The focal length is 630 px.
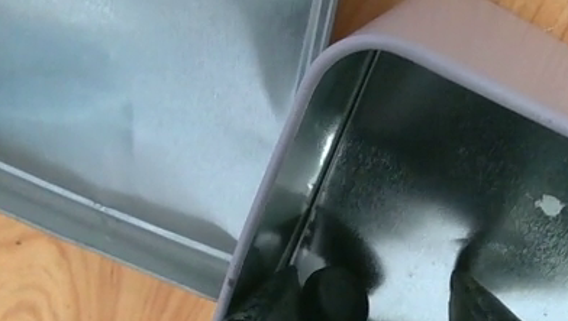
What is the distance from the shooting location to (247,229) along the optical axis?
4.49 inches

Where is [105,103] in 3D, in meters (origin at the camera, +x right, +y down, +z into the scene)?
(-0.044, -0.014, 0.167)

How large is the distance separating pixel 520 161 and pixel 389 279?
43mm

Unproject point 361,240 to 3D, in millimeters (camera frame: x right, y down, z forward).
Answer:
(18, 18, 141)

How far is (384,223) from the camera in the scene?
0.451 ft

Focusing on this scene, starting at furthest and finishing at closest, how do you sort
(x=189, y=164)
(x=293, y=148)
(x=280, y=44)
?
1. (x=189, y=164)
2. (x=280, y=44)
3. (x=293, y=148)

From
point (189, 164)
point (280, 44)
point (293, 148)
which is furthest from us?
point (189, 164)

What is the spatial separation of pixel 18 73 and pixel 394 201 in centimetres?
10.4

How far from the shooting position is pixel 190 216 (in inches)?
6.71

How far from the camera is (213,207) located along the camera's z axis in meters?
0.17

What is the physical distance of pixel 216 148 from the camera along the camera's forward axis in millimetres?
158

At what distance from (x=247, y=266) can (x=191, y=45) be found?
57mm

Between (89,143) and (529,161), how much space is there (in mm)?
113

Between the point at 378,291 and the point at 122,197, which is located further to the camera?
the point at 122,197

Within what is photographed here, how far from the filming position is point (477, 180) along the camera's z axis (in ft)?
0.41

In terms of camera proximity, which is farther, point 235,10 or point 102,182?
point 102,182

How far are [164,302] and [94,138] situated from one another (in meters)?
0.05

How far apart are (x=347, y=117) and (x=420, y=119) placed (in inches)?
0.59

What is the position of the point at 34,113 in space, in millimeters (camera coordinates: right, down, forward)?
(-65, -12, 178)

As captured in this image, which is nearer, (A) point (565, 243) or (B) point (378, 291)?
(A) point (565, 243)

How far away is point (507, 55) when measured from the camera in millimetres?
92

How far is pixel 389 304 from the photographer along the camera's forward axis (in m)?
0.15

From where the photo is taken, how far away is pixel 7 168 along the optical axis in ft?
0.62
